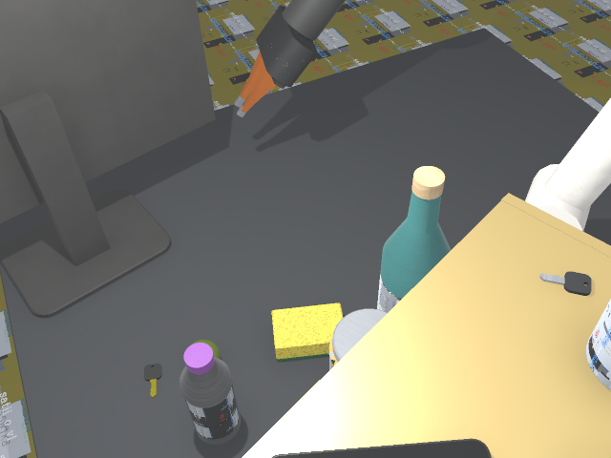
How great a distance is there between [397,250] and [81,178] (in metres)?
0.442

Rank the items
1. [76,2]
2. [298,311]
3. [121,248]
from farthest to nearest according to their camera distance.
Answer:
[121,248] > [298,311] > [76,2]

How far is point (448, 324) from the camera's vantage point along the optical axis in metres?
0.513

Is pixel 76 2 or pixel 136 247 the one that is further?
pixel 136 247

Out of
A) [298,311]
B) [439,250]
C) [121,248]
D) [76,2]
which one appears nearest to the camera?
[439,250]

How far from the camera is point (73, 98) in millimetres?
795

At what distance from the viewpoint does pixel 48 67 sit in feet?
2.462

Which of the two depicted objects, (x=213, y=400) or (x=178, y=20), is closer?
(x=213, y=400)

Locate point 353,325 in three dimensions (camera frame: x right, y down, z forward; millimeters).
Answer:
(52, 105, 683)

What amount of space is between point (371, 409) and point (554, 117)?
856 mm

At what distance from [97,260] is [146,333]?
0.152 meters

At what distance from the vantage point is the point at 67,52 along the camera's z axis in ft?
2.476

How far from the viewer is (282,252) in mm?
943

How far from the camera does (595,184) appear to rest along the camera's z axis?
716 mm

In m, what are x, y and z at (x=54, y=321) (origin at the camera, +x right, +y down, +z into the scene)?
(-0.346, 0.127, 0.870)

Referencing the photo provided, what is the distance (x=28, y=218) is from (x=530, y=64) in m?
0.980

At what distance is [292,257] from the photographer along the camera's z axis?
936mm

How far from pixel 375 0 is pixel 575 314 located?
8.070 feet

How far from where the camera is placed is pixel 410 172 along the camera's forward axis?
1055mm

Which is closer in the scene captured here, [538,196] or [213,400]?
[213,400]

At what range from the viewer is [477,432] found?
1.477ft

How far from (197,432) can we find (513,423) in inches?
16.29

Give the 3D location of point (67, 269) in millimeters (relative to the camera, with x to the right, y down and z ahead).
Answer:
(-347, 59, 920)
